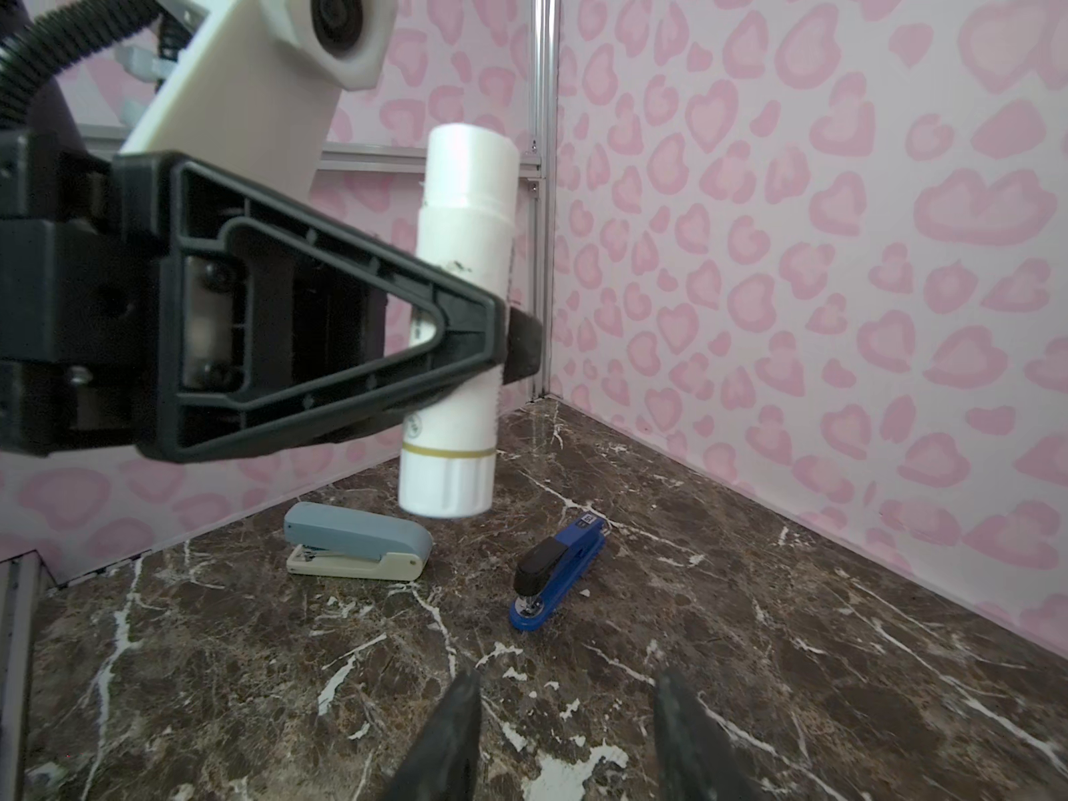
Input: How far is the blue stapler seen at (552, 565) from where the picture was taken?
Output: about 44.0cm
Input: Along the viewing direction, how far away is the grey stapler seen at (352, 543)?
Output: about 46.9cm
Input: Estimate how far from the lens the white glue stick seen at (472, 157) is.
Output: about 10.8cm
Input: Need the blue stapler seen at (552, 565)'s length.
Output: about 14.0cm
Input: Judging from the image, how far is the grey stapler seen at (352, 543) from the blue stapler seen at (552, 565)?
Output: about 21.2cm
